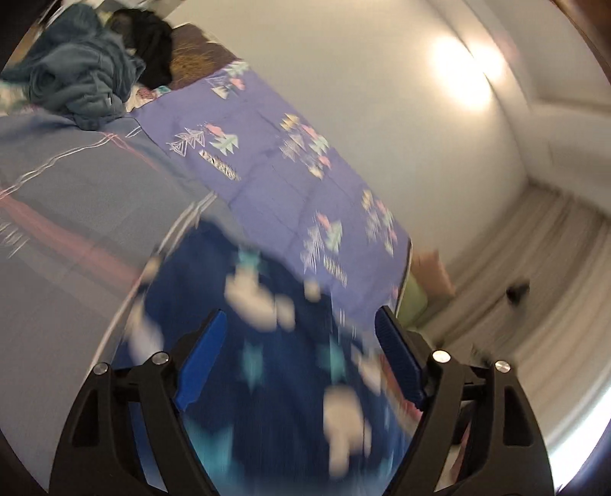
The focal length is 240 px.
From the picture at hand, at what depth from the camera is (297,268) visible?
79.4cm

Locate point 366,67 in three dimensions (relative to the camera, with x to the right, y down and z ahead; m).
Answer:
(0.371, -1.070, 1.044)

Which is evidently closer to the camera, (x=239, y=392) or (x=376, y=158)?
(x=239, y=392)

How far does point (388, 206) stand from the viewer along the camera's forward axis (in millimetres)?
1399

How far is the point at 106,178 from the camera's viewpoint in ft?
0.95

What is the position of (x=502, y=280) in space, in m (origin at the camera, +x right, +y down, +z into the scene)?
(1.378, 0.221, 1.179)

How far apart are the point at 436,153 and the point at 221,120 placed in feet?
4.26

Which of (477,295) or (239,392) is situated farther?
(477,295)

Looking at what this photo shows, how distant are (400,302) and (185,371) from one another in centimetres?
135.8

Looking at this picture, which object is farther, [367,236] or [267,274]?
[367,236]

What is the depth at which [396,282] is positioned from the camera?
126.2 cm

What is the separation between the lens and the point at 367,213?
123.3cm

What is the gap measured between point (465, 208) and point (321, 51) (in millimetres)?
1451

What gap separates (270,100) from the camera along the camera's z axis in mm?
1000

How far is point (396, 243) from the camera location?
4.435 feet

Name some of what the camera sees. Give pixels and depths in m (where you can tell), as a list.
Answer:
- small navy fleece garment [275, 366]: 0.212 m
- purple printed sheet [275, 183]: 0.890 m
- white wall [362, 95]: 1.122 m
- grey-blue bedspread [76, 214]

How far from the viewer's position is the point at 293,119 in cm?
106.9

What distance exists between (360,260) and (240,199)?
0.65 meters
